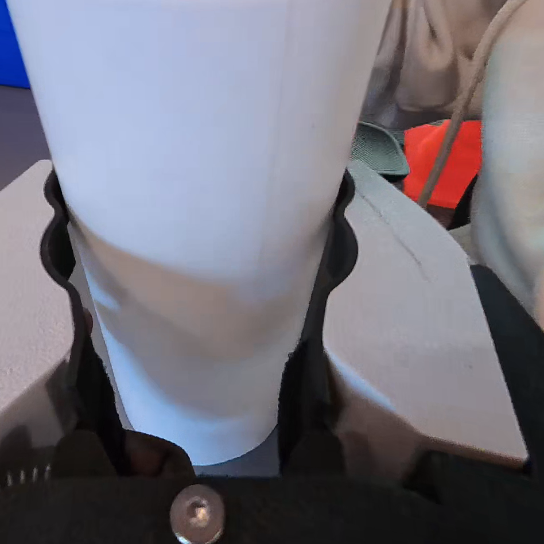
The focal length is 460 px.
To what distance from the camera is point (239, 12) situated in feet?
0.195

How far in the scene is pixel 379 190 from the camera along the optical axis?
113 mm

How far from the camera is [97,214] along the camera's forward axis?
9.2 cm

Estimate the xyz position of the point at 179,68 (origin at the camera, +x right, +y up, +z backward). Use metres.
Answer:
(-0.014, 0.031, -0.064)

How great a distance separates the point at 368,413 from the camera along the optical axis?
0.072m

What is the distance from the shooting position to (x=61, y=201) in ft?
0.352

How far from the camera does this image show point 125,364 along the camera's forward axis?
0.438 feet

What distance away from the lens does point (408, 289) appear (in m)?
0.089

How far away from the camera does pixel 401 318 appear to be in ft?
0.274

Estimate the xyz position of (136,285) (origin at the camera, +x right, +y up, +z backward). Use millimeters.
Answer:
(-32, -2, -104)

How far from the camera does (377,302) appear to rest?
0.086 m
